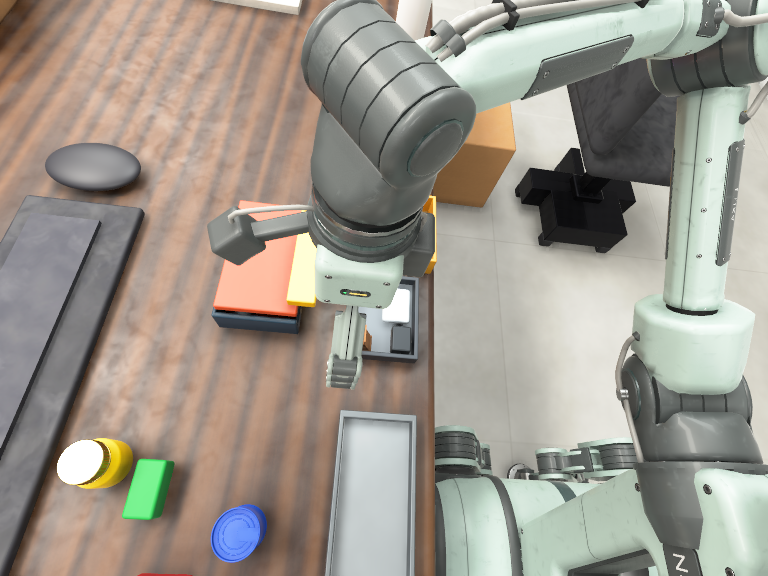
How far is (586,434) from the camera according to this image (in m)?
1.389

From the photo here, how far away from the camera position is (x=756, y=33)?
28.5 cm

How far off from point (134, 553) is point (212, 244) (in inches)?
18.43

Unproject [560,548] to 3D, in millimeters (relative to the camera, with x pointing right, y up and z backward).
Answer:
(246, -363, -557)

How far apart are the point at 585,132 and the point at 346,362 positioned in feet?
4.395

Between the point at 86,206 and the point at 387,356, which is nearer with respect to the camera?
the point at 387,356

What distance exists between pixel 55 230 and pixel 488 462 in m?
0.959

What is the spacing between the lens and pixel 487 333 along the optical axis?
1.503 m

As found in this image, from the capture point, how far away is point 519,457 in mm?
1326

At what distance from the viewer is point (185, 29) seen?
88.2 centimetres

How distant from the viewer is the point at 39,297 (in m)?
0.568

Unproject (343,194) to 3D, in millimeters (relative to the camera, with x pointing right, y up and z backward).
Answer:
(-19, 45, -191)

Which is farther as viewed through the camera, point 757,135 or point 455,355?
point 757,135

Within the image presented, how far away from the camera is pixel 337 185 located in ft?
0.629

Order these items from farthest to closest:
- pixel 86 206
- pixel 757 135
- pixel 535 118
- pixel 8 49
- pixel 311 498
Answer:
1. pixel 757 135
2. pixel 535 118
3. pixel 8 49
4. pixel 86 206
5. pixel 311 498

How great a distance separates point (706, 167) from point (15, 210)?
925 mm

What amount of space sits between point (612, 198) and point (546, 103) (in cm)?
75.1

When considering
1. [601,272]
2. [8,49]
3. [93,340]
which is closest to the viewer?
[93,340]

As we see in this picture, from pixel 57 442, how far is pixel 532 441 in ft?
4.227

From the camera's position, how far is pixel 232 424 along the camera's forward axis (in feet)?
1.822

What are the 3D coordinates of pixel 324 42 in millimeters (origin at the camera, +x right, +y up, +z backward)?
(-23, 96, -157)

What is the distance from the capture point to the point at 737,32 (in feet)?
0.947

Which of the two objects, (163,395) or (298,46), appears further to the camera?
(298,46)
